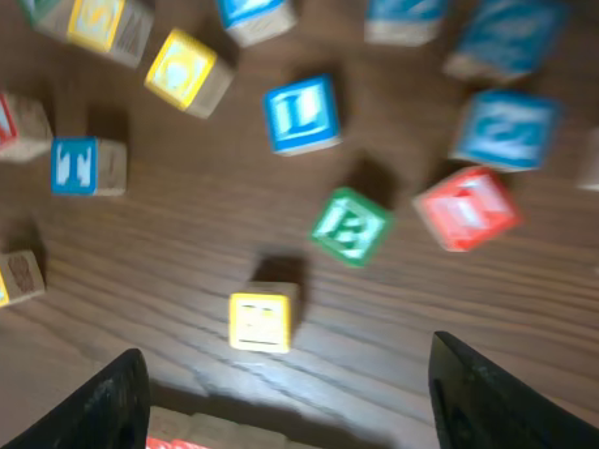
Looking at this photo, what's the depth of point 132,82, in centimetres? 25.3cm
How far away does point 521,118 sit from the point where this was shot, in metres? 0.188m
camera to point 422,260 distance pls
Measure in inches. 9.1in
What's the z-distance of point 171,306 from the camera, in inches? 10.2in
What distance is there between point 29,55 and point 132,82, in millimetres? 79mm
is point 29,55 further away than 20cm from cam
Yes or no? yes
